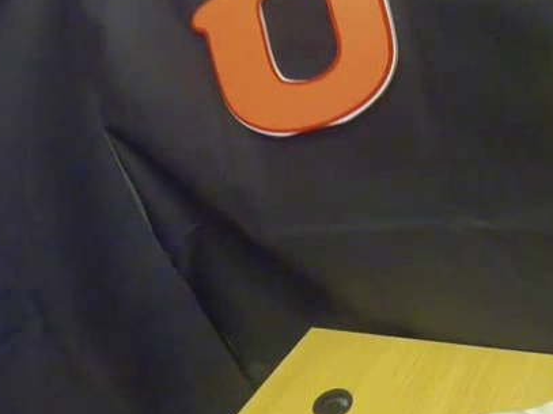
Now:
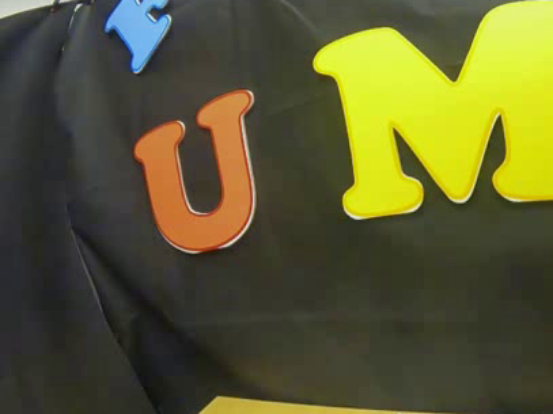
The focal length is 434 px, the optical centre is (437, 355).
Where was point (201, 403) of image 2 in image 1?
[291, 340]
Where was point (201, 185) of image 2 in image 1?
[301, 45]
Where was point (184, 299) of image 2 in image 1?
[267, 201]
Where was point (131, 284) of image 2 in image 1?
[189, 191]
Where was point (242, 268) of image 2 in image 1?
[366, 155]
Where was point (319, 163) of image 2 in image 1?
[517, 1]
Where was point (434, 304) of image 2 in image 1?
out of view
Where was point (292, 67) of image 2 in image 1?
out of view
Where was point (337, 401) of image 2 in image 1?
[499, 343]
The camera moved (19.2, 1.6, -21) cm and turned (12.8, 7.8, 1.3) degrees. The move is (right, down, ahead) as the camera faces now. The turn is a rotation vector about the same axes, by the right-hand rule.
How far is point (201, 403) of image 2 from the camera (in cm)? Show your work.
Same point in image 1: (291, 340)
Lens distortion: too large to triangulate
Depth ≈ 92.0 cm
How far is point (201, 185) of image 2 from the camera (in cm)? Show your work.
Same point in image 1: (301, 45)
Lens distortion: too large to triangulate
Depth ≈ 61.7 cm
